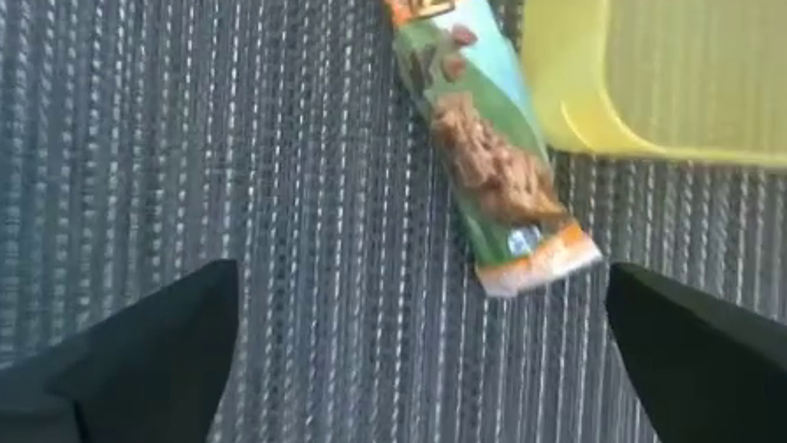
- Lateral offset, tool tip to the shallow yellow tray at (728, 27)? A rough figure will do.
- Roughly 12 centimetres right for the shallow yellow tray.
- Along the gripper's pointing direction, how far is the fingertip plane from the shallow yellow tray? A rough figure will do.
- Still 11 centimetres.
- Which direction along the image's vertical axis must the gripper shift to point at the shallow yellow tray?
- Shift up.
